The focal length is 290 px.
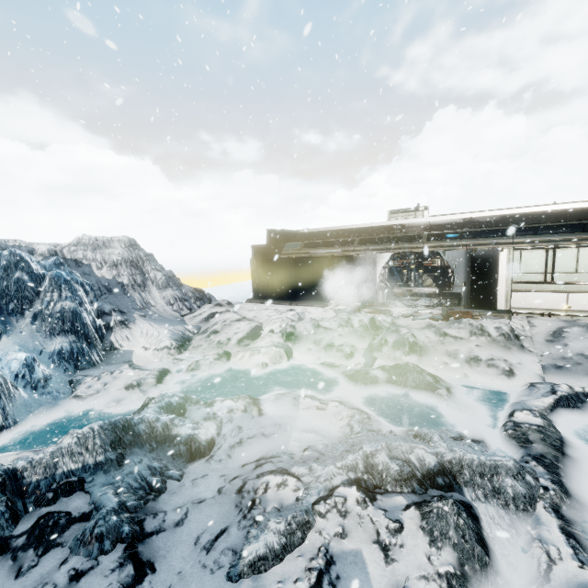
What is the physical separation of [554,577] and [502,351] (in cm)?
735

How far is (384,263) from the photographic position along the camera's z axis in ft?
48.3

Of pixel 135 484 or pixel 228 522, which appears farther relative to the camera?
pixel 135 484

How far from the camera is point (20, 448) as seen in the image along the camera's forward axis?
7379mm

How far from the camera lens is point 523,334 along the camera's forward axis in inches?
430

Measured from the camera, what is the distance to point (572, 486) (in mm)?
5117

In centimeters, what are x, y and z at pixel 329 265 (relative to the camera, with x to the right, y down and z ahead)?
(204, -161, 1692)

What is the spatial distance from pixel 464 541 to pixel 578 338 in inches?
371

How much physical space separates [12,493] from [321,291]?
14.6 metres

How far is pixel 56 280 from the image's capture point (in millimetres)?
13469

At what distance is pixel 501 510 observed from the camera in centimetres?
465

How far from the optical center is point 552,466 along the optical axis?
17.7ft

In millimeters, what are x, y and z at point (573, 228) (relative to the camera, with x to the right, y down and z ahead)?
(15924, -3739, 16734)

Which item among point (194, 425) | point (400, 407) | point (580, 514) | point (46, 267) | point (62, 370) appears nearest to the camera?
point (580, 514)

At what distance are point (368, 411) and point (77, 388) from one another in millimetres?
9311

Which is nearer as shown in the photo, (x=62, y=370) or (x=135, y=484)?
(x=135, y=484)

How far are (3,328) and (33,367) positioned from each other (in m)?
3.08

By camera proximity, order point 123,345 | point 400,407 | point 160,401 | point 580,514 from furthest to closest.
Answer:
point 123,345 → point 400,407 → point 160,401 → point 580,514

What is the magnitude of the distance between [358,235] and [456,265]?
6.26 m

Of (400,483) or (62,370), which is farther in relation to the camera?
(62,370)

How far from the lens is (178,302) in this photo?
17.6 meters

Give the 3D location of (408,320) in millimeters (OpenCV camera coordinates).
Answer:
(5228, 1197, 13438)

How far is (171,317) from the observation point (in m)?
16.5
